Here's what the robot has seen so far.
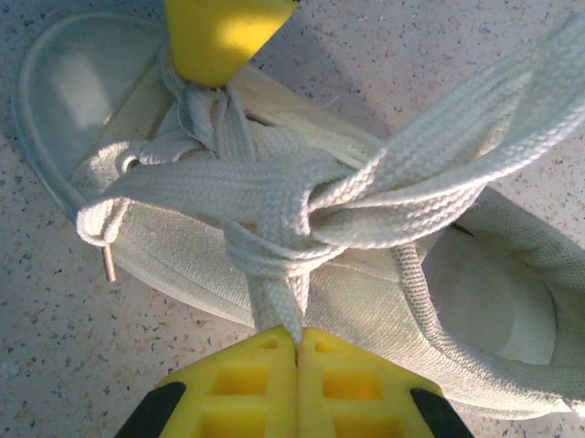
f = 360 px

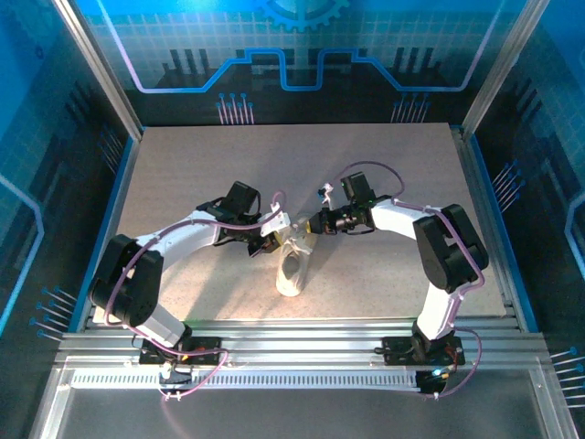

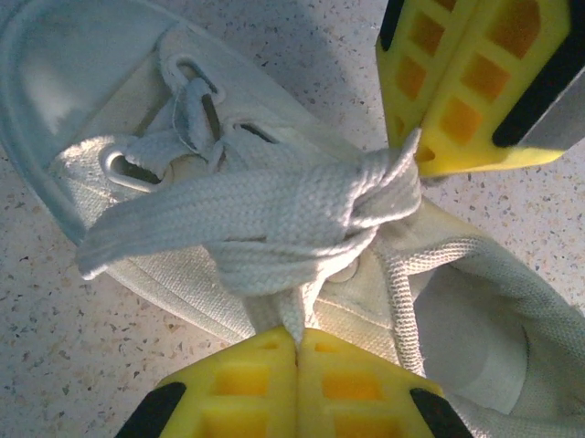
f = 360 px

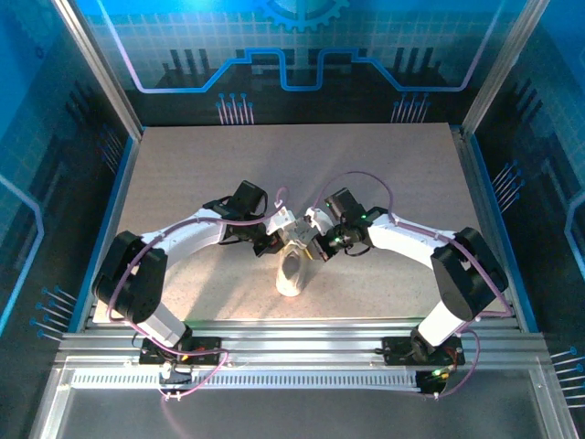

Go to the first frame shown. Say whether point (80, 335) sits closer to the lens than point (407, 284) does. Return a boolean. False
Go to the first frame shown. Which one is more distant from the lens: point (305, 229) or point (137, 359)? Point (137, 359).
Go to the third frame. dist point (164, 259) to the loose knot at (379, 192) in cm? 7.3 centimetres.
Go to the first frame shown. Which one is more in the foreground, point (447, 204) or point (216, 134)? Point (447, 204).
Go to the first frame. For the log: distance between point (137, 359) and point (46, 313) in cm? 4.4 centimetres.
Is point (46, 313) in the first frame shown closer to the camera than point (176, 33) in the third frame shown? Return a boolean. False
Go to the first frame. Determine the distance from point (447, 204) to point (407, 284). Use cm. 2.5 centimetres.
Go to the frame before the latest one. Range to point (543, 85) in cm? 6.7 centimetres.
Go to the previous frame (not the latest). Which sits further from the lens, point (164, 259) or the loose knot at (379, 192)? Point (164, 259).
